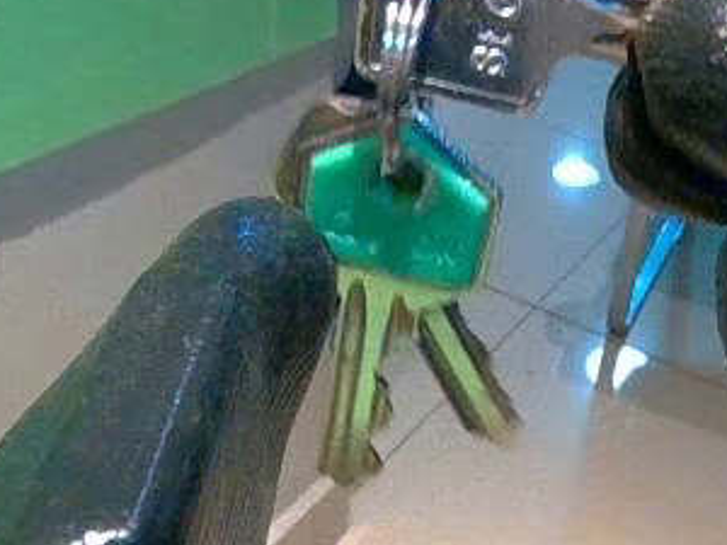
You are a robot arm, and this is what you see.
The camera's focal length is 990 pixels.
The picture puts the keys at (456,85) at a depth of 0.094m.
From the viewpoint of this photo, pixel (347,115) is 0.102m away.
In the real scene, the keys at (456,85) and pixel (393,30) are separated by 0.008m, point to point.
The depth of pixel (619,168) is 0.097m.
The actual distance between pixel (493,100) and pixel (243,425) is close to 0.039m.
Measured point to point, pixel (47,151) and pixel (415,226) are 0.542m apart.
